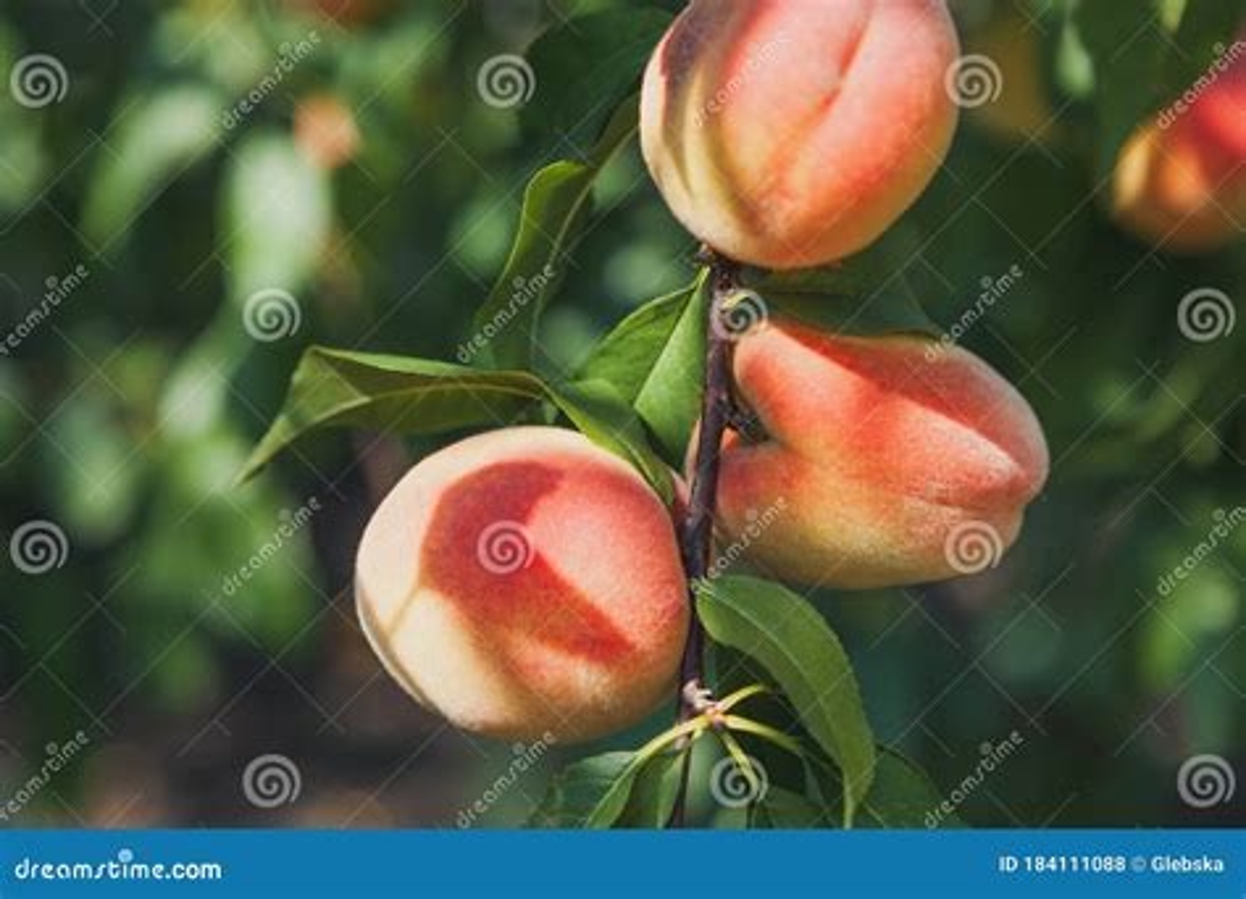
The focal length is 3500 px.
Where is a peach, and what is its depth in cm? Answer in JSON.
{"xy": [874, 461], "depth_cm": 72.0}
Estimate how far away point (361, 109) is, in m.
0.87
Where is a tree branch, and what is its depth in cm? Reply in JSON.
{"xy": [703, 498], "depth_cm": 71.5}
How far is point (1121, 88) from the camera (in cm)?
74.8
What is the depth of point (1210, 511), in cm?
89.8
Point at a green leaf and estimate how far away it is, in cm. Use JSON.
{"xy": [445, 406], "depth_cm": 72.1}
